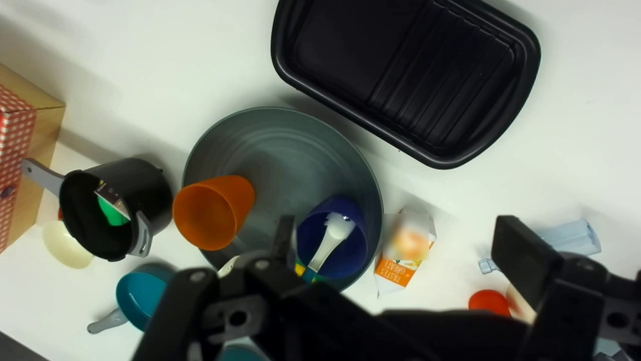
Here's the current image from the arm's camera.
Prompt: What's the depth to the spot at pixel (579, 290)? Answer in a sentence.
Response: In this image, the depth of the spot at pixel (579, 290) is roughly 0.095 m.

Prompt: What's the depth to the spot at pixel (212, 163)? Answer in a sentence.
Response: In this image, the depth of the spot at pixel (212, 163) is roughly 0.465 m.

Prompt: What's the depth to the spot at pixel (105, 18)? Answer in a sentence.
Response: In this image, the depth of the spot at pixel (105, 18) is roughly 0.452 m.

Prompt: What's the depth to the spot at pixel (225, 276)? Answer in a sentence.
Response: In this image, the depth of the spot at pixel (225, 276) is roughly 0.118 m.

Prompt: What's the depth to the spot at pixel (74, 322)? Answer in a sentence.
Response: In this image, the depth of the spot at pixel (74, 322) is roughly 0.640 m.

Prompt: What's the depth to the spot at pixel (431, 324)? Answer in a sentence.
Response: In this image, the depth of the spot at pixel (431, 324) is roughly 0.092 m.

